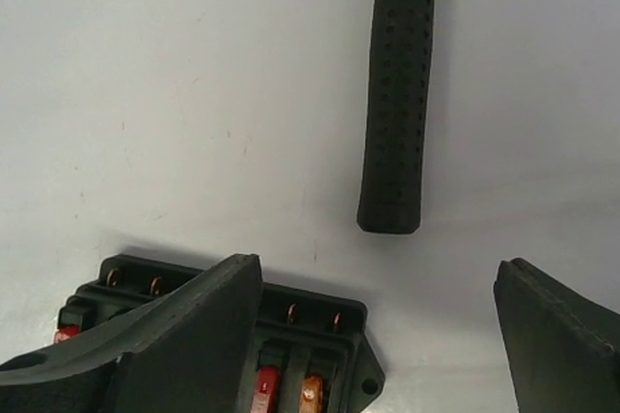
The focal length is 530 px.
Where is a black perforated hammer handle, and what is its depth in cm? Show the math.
Location: (400, 53)
Edges: (371, 52), (431, 57)
Apparent span = sqrt((431 - 371)**2 + (57 - 52)**2) = 60 px
True span ~ 1.9 cm
Distance from the camera = focal length * true span / apparent span = 530 * 1.9 / 60 = 16.8 cm
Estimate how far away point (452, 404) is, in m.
0.182
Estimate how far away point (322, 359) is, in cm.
16.5
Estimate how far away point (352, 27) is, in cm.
17.8
